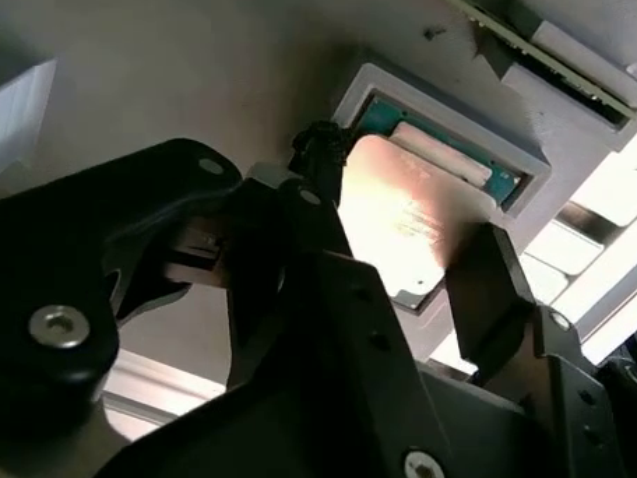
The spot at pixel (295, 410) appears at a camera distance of seventy-five millimetres.
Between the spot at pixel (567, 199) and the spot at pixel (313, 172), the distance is seventy-nine millimetres.
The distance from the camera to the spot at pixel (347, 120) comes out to one hundred thirty-seven millimetres.
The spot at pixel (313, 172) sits one hundred thirty-one millimetres from the camera.
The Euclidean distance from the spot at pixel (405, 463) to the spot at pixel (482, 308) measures seventy-nine millimetres.
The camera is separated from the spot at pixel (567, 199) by one hundred fifty-eight millimetres.
